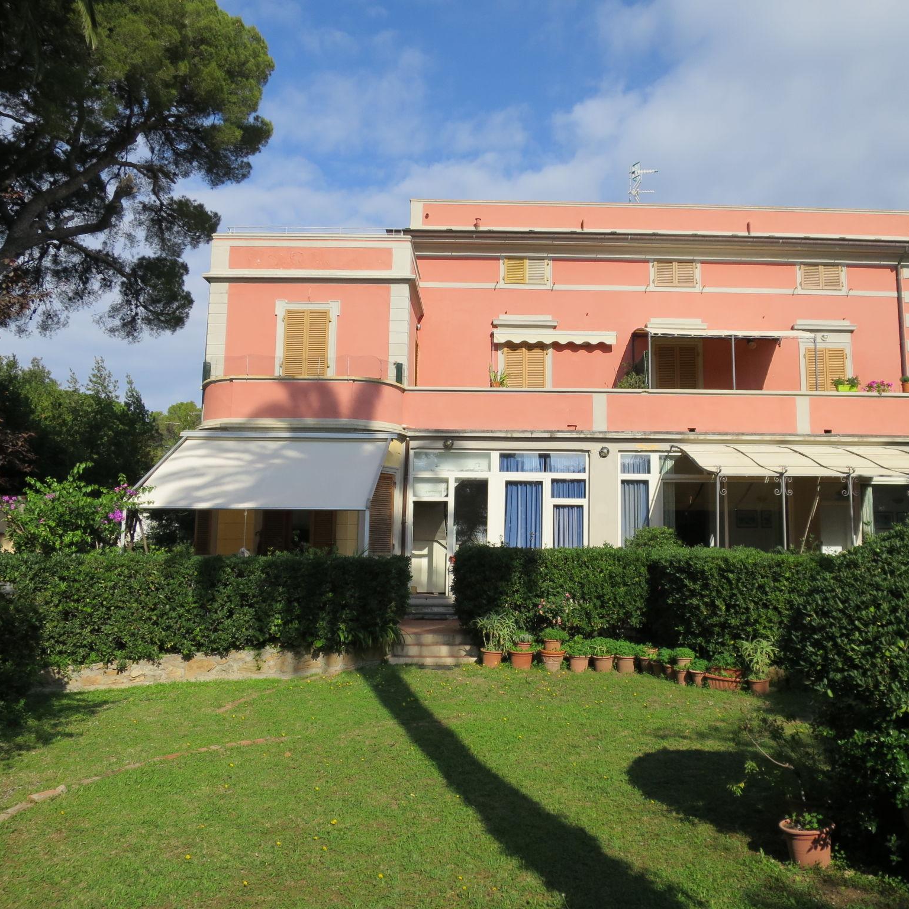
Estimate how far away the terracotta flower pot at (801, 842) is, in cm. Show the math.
Opposite edges: (779, 822), (829, 864)
True size ≈ 40.7 cm
Size in the image = √((829 - 779)² + (864 - 822)²) = 65 px
Focal length ≈ 760 px
Distance = focal length · true size / size in the image = 760 · 40.7 / 65 = 475.9 cm
